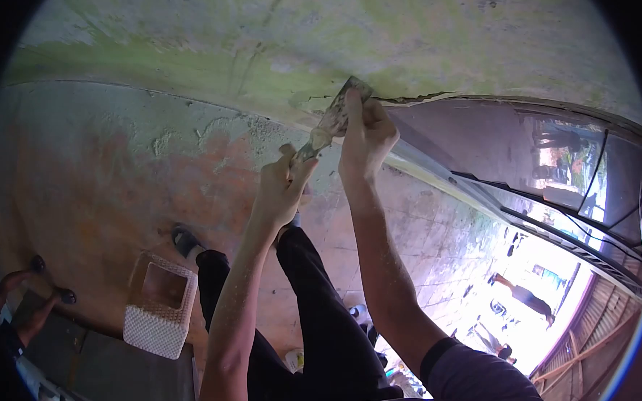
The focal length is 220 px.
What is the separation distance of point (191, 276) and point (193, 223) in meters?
0.259

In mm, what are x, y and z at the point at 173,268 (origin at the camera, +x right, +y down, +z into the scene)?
(-678, 312, 826)

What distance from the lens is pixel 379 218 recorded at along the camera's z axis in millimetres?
291

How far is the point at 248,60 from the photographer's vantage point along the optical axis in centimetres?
28.2

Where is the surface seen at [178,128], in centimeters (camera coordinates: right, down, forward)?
(-58.0, -29.8, 74.2)

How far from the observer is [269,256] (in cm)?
108.7

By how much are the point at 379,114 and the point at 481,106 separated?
0.474ft

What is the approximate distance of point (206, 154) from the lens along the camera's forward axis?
0.833m

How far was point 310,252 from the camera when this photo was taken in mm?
807

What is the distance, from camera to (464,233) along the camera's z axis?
1.871 meters

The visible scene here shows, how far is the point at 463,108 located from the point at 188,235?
3.344 feet

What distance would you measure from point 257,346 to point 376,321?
431 millimetres

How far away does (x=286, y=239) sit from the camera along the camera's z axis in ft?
3.075

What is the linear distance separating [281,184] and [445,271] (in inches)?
87.15

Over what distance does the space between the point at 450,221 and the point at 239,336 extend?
1.876 meters

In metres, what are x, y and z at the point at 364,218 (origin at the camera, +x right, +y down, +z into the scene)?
(0.060, 0.024, 0.300)

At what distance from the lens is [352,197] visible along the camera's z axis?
0.299m

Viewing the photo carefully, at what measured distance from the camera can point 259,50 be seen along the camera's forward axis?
0.783ft
